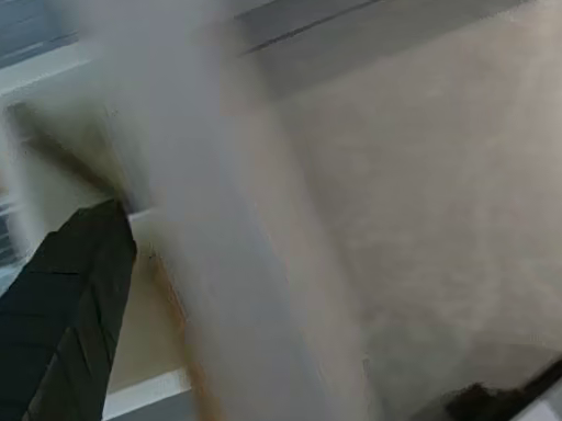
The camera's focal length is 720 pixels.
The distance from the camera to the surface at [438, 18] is 88 centimetres.
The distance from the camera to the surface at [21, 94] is 35 centimetres.
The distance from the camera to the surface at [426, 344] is 85 centimetres.
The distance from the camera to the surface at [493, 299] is 85 centimetres.
